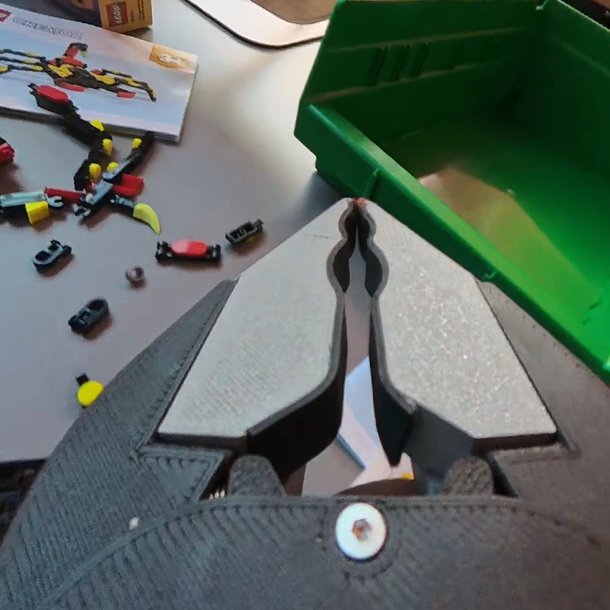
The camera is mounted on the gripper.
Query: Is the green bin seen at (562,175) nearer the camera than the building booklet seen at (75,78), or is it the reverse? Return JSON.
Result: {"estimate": "building booklet"}
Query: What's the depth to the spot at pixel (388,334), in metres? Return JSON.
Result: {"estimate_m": 0.082}
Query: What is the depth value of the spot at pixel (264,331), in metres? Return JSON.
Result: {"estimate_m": 0.086}
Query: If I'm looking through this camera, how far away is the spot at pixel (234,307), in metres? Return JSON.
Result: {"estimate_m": 0.092}
